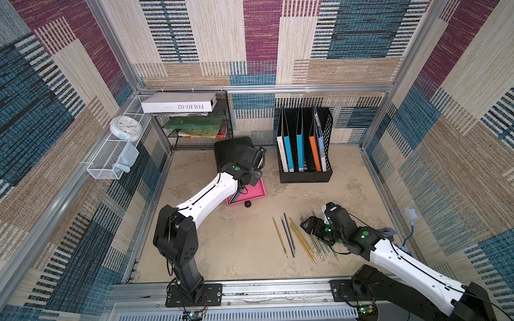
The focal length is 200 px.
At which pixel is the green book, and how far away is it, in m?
(211, 121), 1.045 m
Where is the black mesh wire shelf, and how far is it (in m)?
(182, 131), 1.016 m
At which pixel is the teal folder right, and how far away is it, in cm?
(300, 136), 84.2 cm
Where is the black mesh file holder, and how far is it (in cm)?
(325, 114), 105.2 cm
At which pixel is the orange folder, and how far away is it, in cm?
(312, 139), 86.7 cm
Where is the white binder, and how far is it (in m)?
(281, 146), 0.882 m
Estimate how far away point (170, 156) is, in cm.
123.5
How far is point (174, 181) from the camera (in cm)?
109.0
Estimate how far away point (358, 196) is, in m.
1.013
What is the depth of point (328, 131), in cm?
103.2
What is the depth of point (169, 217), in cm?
46.5
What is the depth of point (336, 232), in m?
0.665
